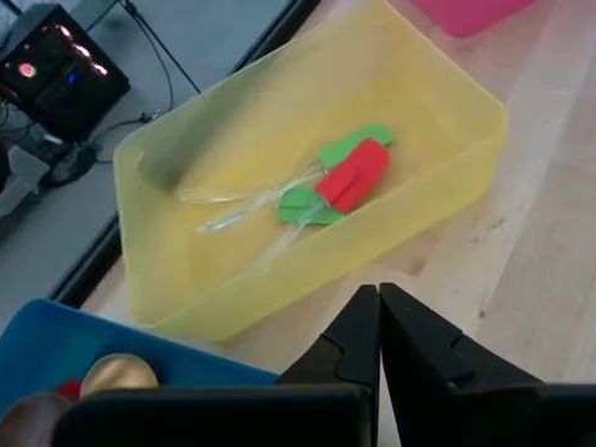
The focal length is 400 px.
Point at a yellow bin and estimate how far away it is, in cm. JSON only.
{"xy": [457, 186], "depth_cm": 25.5}
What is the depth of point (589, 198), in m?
0.258
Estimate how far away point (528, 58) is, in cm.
33.3
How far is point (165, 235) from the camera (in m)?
0.332
